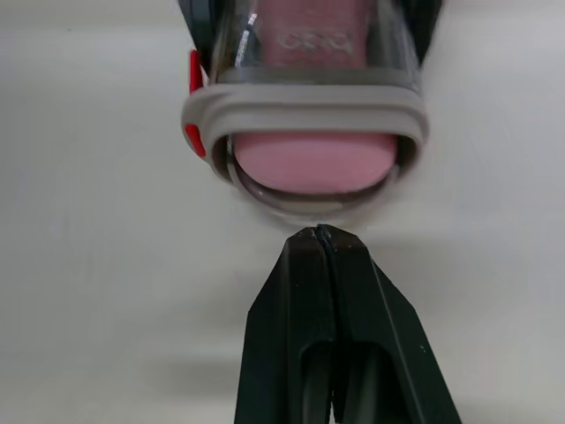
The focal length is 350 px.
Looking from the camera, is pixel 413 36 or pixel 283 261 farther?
pixel 413 36

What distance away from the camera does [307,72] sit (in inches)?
3.58

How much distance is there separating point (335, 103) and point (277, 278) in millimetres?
46

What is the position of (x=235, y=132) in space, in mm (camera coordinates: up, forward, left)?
(21, 92, 13)

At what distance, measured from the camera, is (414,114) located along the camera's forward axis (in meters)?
0.092

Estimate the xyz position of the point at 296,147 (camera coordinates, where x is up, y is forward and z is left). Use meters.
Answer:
(0.018, 0.094, -0.003)

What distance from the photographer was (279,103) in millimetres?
87

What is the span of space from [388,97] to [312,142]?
0.075ft

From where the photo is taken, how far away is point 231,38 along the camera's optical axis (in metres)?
0.099

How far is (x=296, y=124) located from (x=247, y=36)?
32 mm

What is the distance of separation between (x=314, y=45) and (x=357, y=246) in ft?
0.184

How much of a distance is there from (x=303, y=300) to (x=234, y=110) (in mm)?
53

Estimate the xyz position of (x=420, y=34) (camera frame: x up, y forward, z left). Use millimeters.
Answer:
(61, 117, -47)

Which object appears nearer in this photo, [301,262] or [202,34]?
[301,262]

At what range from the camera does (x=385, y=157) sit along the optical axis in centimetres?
9.7

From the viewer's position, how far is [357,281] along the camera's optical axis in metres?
0.068

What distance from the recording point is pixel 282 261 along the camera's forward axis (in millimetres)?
79

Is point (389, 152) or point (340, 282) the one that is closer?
point (340, 282)

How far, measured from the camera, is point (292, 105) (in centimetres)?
8.8

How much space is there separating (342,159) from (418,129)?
0.89 inches

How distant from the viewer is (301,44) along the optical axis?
9.5 cm
